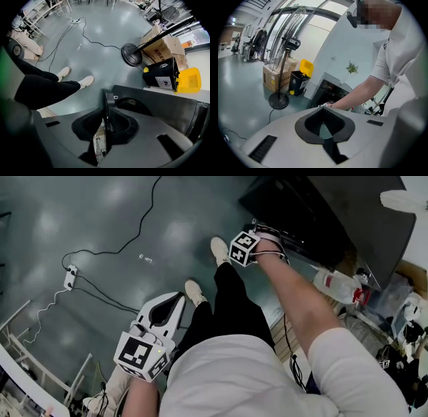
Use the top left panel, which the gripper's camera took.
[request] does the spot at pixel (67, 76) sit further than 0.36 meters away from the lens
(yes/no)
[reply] yes
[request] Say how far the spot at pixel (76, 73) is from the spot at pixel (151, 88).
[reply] approx. 1.247 meters
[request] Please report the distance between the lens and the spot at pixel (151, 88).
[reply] approx. 0.706 meters
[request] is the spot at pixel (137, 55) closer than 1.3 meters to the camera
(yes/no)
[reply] yes
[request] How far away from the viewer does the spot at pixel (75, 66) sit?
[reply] approx. 0.595 meters
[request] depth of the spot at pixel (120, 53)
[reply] approx. 0.675 meters
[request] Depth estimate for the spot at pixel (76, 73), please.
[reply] approx. 0.606 meters
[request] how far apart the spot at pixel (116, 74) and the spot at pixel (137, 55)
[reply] approx. 0.465 meters
